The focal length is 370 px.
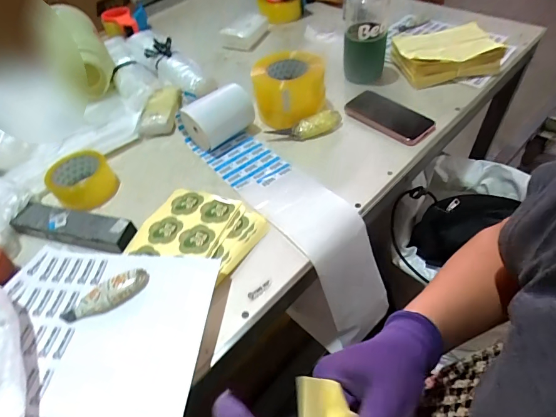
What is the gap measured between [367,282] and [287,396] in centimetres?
39.6

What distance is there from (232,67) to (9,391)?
77.1 centimetres

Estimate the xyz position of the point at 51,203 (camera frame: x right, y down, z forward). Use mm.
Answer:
(-385, -9, 619)

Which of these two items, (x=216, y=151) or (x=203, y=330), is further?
(x=216, y=151)

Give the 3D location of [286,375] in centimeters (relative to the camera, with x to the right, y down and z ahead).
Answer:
(1.9, 37.2, 81.4)

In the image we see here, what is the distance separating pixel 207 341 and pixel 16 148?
52.1 centimetres

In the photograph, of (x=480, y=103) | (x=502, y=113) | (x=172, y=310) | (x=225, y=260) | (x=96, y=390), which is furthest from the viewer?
(x=502, y=113)

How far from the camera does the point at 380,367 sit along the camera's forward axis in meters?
0.282

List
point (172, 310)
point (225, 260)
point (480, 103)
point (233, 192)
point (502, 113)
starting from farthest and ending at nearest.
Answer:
point (502, 113) > point (480, 103) > point (233, 192) > point (225, 260) > point (172, 310)

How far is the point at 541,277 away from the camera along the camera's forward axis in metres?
0.248

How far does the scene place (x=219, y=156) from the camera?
67.2 centimetres

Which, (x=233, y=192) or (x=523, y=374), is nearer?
(x=523, y=374)

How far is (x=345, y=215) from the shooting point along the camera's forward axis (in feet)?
1.831

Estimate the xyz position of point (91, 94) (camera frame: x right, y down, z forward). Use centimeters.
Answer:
(-39.6, -24.3, 77.6)

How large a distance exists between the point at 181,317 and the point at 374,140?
44.2 centimetres

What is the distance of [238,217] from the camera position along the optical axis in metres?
0.557

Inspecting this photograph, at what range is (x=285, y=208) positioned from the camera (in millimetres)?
569

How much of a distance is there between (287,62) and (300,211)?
0.319m

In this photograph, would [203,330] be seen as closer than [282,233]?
Yes

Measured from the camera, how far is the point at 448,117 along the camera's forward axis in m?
0.672

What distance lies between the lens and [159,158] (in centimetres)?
68.8

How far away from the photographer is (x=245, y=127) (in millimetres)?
705

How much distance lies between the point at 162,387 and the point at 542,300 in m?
0.368
